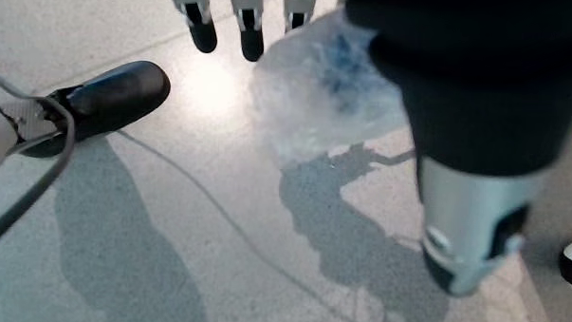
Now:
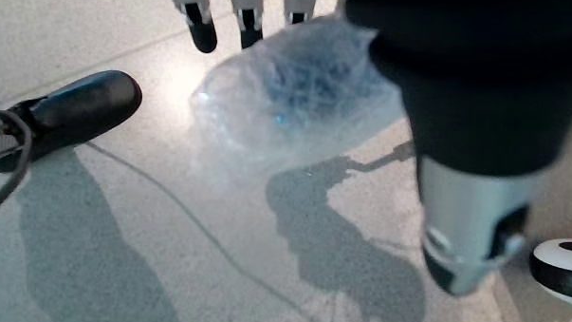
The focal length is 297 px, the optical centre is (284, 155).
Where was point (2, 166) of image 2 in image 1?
[40, 151]
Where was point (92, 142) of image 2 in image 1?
[123, 131]
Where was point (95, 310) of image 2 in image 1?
[124, 291]
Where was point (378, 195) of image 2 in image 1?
[403, 188]
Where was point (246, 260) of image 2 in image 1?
[268, 249]
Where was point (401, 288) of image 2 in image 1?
[424, 283]
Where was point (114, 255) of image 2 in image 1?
[142, 239]
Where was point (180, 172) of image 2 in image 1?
[206, 161]
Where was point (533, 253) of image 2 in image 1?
[563, 252]
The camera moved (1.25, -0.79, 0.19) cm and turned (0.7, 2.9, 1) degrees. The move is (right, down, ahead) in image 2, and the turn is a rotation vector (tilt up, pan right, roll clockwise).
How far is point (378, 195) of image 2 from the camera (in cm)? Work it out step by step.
Match in image 1: (403, 188)
Lens distortion: small
Corrected for the turn = (403, 188) rotated by (-0.7, -2.9, -1) degrees = (387, 189)
Shift in x = 387 − 378 = 9 px, too small to triangulate
Depth by eye ≈ 45.6 cm
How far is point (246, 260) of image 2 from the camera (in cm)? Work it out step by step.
Match in image 1: (268, 249)
Lens distortion: small
Corrected for the turn = (268, 249) rotated by (-0.7, -2.9, -1) degrees = (254, 254)
Shift in x = 254 − 246 = 8 px, too small to triangulate
Depth by eye ≈ 41.6 cm
